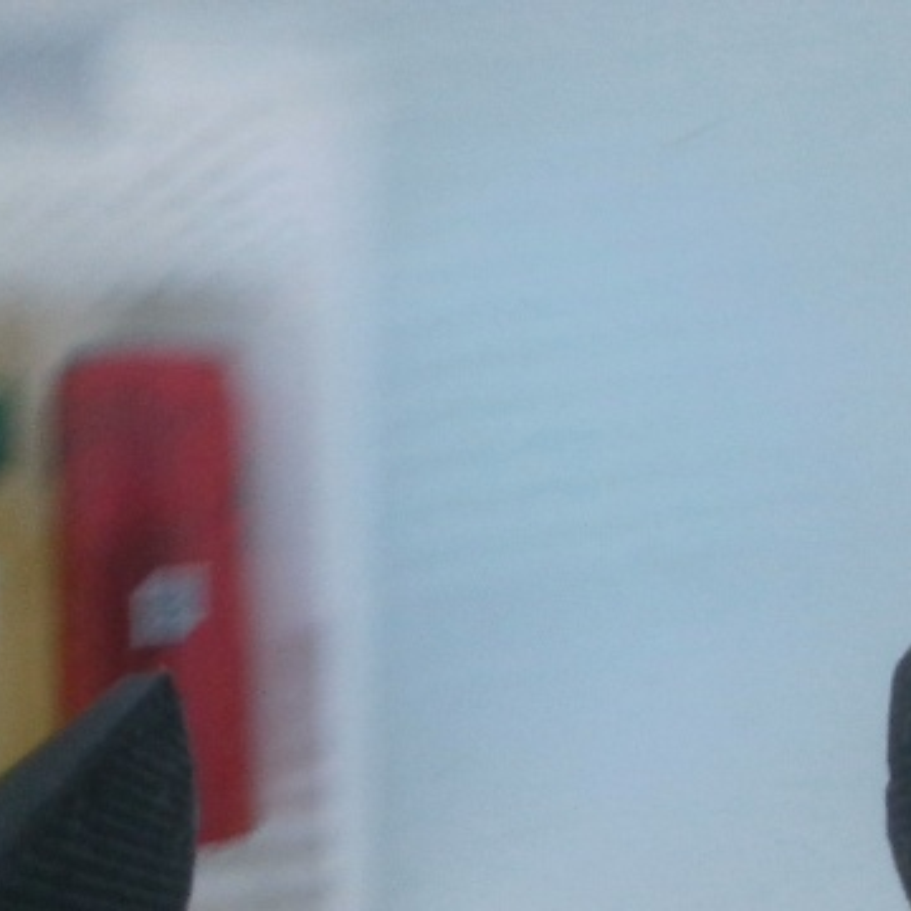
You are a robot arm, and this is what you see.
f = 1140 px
Input: Lateral offset direction of the red cola can near (160, 583) relative to the TCP: left or right?
Output: Left.
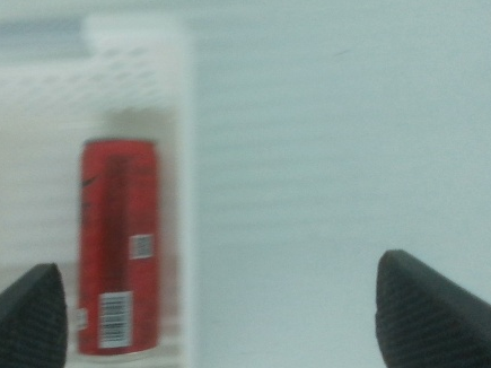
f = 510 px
Input: Lateral offset direction of the red cola can relative to the TCP: left or right?
Output: Left.
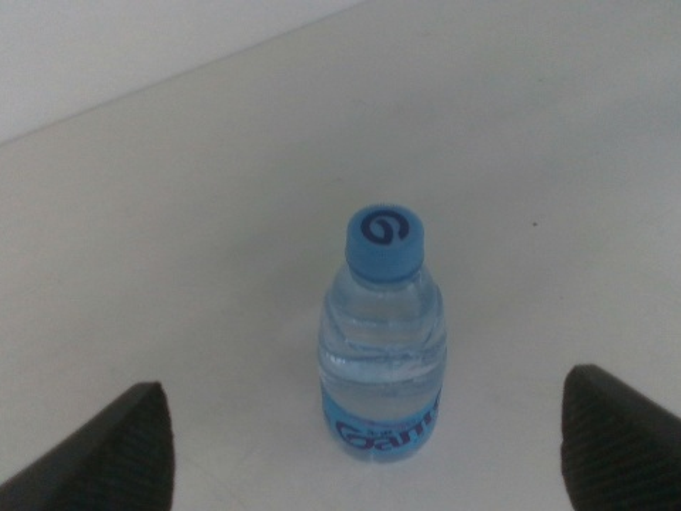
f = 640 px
Input: Lateral offset direction of the bottle relative to the TCP: left or right?
Output: Right.
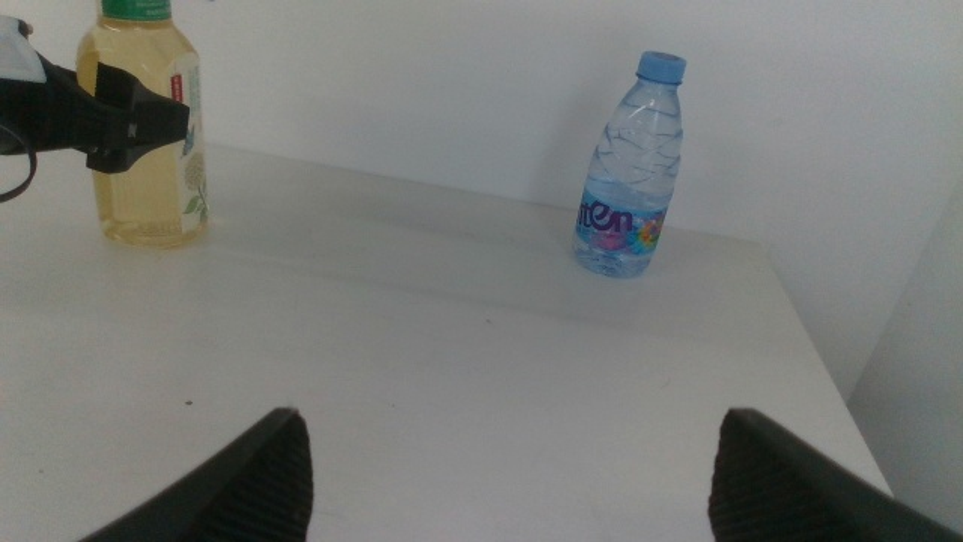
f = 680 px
Input: Lateral offset direction of the yellow bottle near (139, 204) relative to the TCP: left or right?
Output: Left.
